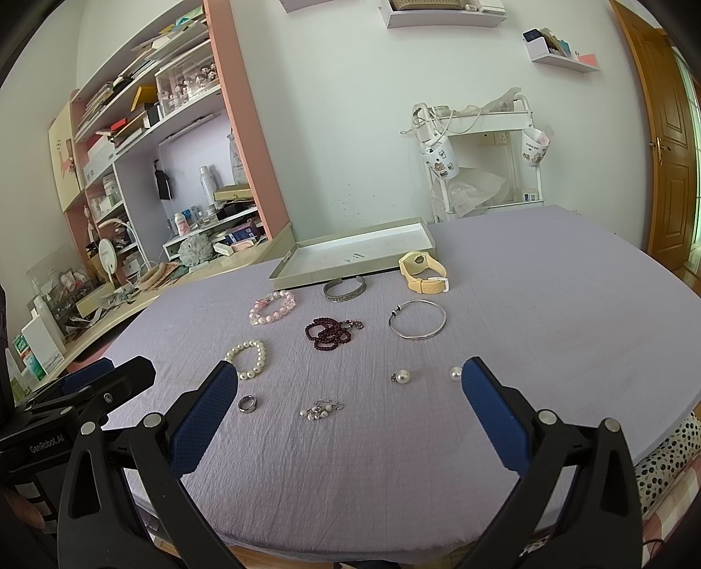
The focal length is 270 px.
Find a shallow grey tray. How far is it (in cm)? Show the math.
Position in the image: (376, 247)
Edge pixels: (275, 268), (432, 237)
Size in pixels = sqrt((432 - 275)**2 + (268 - 237)**2) = 160 px
Actual size ~ 31.6 cm
Depth = focal length * actual size / size in pixels = 270 * 31.6 / 160 = 53.3 cm
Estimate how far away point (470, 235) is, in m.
0.488
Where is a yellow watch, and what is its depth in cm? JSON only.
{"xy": [415, 261], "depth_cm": 39.4}
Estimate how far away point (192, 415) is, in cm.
6.8
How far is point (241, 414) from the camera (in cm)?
24.5
